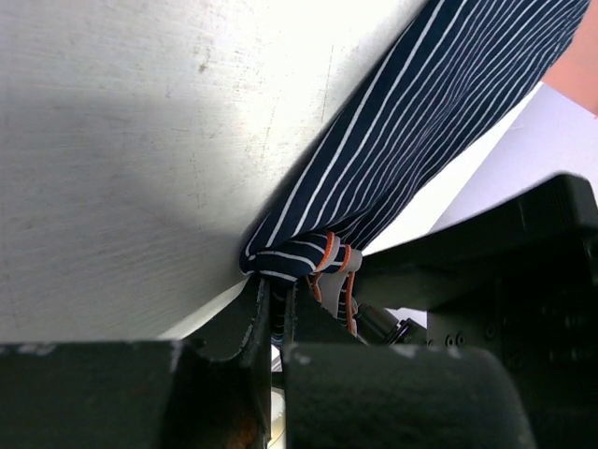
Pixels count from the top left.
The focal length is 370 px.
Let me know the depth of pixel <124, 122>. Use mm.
62mm
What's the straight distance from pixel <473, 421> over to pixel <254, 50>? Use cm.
7.2cm
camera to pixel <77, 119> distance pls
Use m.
0.056m
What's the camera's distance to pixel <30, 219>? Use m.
0.061m
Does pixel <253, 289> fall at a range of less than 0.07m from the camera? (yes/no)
no
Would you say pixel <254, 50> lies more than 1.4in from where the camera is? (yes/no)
yes
